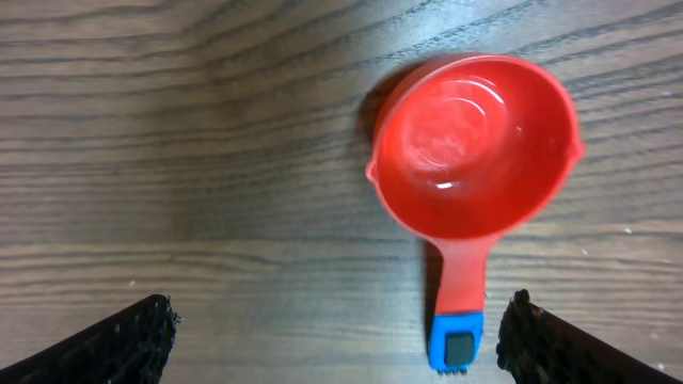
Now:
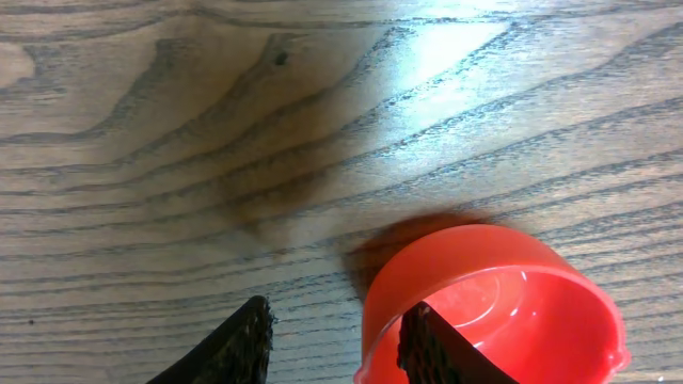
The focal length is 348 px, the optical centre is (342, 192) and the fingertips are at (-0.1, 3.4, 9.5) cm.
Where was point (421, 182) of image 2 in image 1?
[427, 46]
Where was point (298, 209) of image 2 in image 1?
[327, 71]
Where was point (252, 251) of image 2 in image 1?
[288, 109]
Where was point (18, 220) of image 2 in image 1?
[106, 83]
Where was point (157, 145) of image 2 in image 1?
[215, 15]
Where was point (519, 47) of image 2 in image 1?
out of view
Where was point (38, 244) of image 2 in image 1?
[122, 105]
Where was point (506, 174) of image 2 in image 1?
[498, 38]
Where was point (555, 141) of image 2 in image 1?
[540, 7]
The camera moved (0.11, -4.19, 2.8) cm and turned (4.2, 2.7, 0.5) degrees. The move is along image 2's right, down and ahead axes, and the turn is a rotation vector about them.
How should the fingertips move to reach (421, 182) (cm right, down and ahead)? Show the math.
Match in image 1: (427, 46)
Lens distortion: small
With the camera's turn undone = (427, 46) rotated by (-4.2, -2.7, -0.5) degrees = (407, 76)
Parallax in y = 76 - 182 = -106 px
Pixels from centre = 76 - 192 = -116 px
Depth = (focal length * move down - pixels from centre * move ahead) / parallax = (348 * (-4.19) - (-116) * 2.8) / (-106) = (-1458.12 - (-324.8)) / (-106) = -1133.32 / (-106) = 10.7 cm
Right of the camera = (x - centre x) * depth / focal length = (421 - 342) * 10.7 / 348 = 2.4 cm
Down from the camera = (y - centre y) * depth / focal length = (182 - 192) * 10.7 / 348 = -0.3 cm
From the fingertips = (right, down, depth) - fingertips = (2.4, -0.3, 10.7) - (-0.1, 3.4, 9.5) = (2.5, -3.7, 1.2) cm
Between the fingers? no
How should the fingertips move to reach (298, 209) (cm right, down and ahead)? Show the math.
Match in image 1: (327, 71)
Lens distortion: small
With the camera's turn undone = (327, 71) rotated by (-4.2, -2.7, -0.5) degrees = (310, 99)
Parallax in y = 99 - 209 = -110 px
Pixels from centre = 99 - 192 = -93 px
Depth = (focal length * move down - pixels from centre * move ahead) / parallax = (348 * (-4.19) - (-93) * 2.8) / (-110) = (-1458.12 - (-260.4)) / (-110) = -1197.72 / (-110) = 10.9 cm
Right of the camera = (x - centre x) * depth / focal length = (298 - 342) * 10.9 / 348 = -1.4 cm
Down from the camera = (y - centre y) * depth / focal length = (209 - 192) * 10.9 / 348 = 0.5 cm
From the fingertips = (right, down, depth) - fingertips = (-1.4, 0.5, 10.9) - (-0.1, 3.4, 9.5) = (-1.3, -2.9, 1.4) cm
Between the fingers? no
